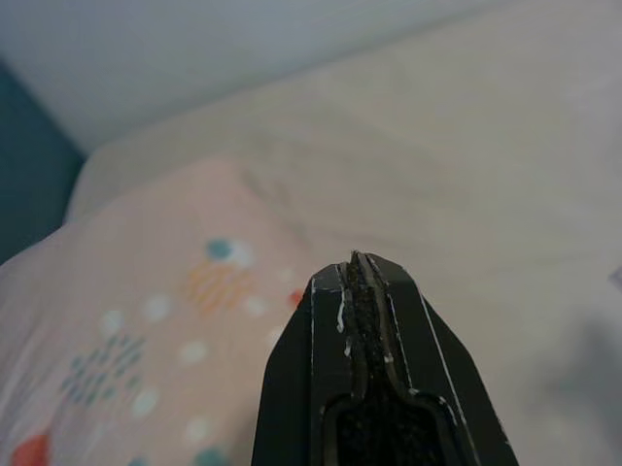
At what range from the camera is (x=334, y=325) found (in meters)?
0.07

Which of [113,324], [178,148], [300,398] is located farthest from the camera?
[178,148]

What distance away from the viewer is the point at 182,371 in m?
0.27

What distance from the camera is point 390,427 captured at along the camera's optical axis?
61mm

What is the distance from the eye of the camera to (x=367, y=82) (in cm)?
78.0

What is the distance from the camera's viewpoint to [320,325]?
71mm

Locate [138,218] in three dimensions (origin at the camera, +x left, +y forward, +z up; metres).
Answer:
(0.179, 0.400, 0.016)

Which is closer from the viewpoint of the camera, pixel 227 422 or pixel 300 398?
pixel 300 398

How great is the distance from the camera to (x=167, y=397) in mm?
254

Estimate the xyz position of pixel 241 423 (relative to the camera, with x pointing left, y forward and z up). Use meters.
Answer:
(0.044, 0.239, -0.116)

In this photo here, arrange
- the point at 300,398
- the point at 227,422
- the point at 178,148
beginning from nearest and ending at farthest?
the point at 300,398, the point at 227,422, the point at 178,148

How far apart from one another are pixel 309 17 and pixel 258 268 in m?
0.66

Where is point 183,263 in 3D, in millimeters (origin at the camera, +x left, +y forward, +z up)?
(112, 338, -25)

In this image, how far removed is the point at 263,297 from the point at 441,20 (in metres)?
0.81

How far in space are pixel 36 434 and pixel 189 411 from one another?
0.357 feet

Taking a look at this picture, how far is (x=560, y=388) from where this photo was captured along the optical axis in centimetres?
35.8

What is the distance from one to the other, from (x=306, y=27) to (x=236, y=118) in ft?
0.79

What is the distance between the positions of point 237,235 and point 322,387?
316 millimetres

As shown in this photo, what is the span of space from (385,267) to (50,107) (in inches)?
36.67

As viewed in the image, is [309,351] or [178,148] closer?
[309,351]

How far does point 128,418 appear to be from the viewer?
248 mm

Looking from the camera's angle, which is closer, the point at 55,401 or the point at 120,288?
the point at 55,401

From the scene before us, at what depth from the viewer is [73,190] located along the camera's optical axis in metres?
0.76
